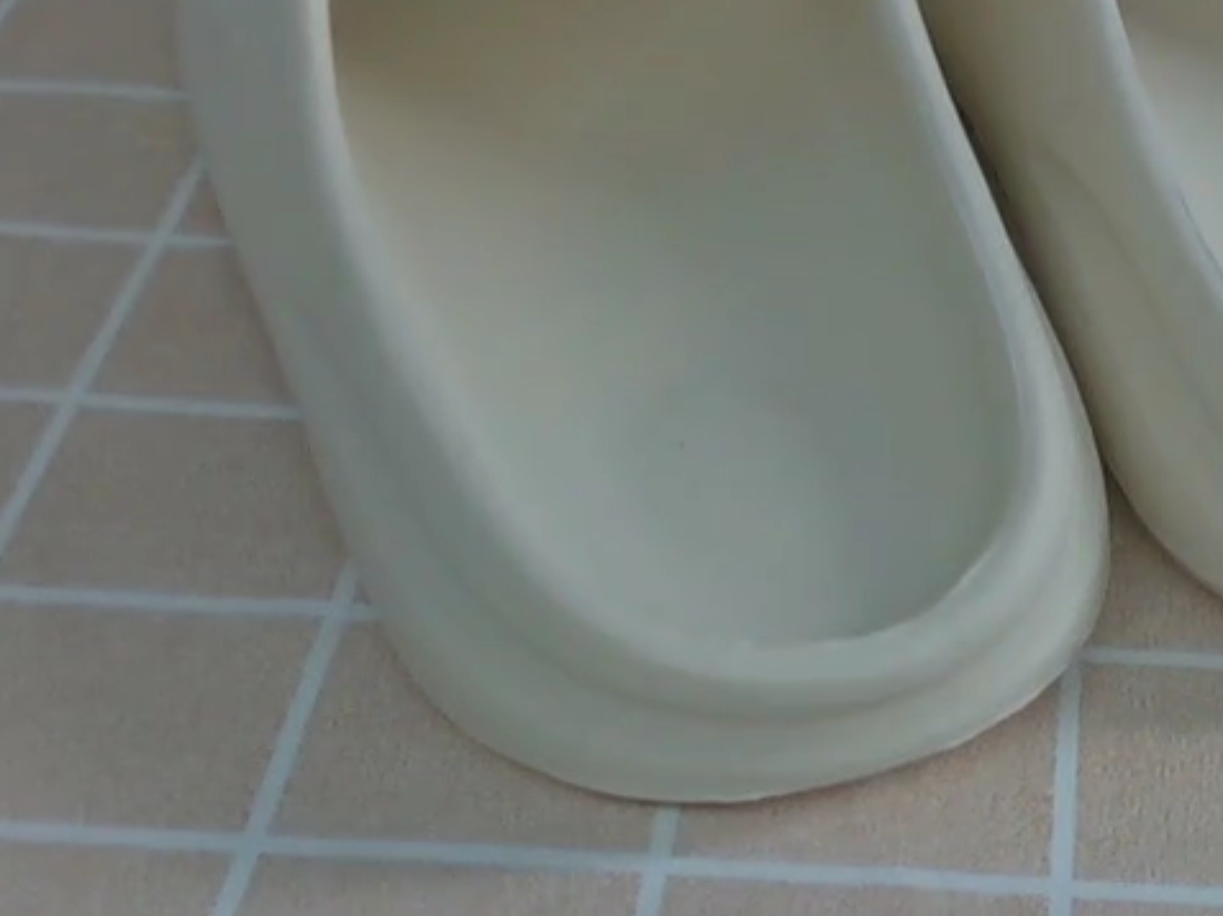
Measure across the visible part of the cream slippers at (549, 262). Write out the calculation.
True size ≈ 9.6 cm
Opposite edges: (281, 353), (959, 125)
Size in the image = √((959 − 281)² + (353 − 125)²) = 715 px
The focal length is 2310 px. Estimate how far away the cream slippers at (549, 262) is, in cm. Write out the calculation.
Depth = focal length × true size / size in the image = 2310 × 9.6 / 715 = 31.0 cm
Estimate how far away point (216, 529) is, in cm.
32.6
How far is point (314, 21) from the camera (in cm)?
31.0
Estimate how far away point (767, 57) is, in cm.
35.3
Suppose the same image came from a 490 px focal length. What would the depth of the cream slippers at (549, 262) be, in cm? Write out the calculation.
Depth = focal length × true size / size in the image = 490 × 9.6 / 715 = 6.6 cm
